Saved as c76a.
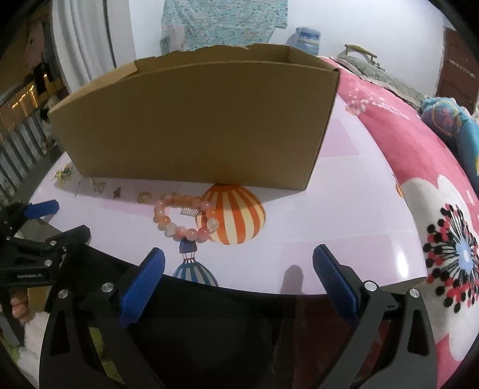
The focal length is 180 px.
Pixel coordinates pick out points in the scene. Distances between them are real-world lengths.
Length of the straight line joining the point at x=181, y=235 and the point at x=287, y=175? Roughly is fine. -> 4 inches
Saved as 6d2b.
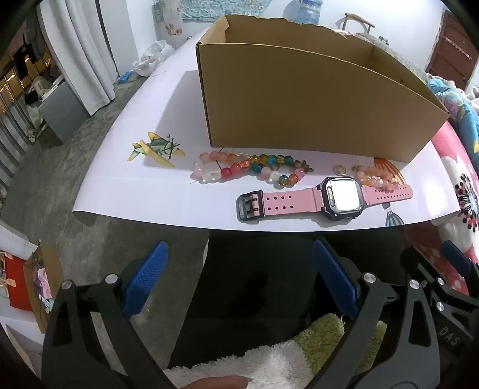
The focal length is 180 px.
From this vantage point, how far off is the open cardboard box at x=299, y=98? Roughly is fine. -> 7 inches
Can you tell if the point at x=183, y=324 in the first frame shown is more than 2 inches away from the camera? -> Yes
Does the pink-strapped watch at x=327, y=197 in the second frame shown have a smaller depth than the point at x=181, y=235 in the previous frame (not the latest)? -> No
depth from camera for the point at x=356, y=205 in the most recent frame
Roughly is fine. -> 7 inches
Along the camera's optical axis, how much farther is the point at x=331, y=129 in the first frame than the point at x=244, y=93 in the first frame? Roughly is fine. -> 5 inches
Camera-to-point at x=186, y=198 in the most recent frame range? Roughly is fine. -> 8 inches
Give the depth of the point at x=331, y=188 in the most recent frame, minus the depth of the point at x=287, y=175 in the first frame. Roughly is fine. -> 1 inch
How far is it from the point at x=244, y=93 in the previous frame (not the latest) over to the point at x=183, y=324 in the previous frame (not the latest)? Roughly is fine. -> 6 inches
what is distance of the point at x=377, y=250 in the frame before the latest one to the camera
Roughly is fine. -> 4 inches
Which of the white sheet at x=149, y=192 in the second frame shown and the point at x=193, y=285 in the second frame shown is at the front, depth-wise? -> The white sheet at x=149, y=192 in the second frame shown
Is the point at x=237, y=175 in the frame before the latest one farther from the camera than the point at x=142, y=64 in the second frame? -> No
